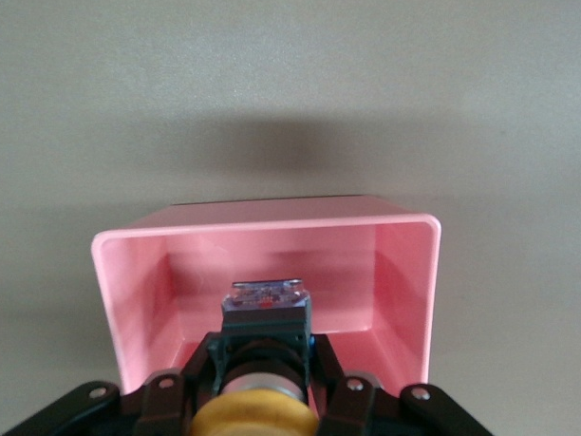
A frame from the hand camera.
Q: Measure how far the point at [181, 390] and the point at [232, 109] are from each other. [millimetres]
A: Approximately 149 millimeters
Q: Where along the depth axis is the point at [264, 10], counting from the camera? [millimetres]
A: Approximately 194 millimeters
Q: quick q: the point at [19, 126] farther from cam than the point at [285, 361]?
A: Yes
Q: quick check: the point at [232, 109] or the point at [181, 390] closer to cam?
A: The point at [181, 390]
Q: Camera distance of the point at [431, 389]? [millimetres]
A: Approximately 112 millimeters
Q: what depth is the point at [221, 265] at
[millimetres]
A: Approximately 229 millimeters
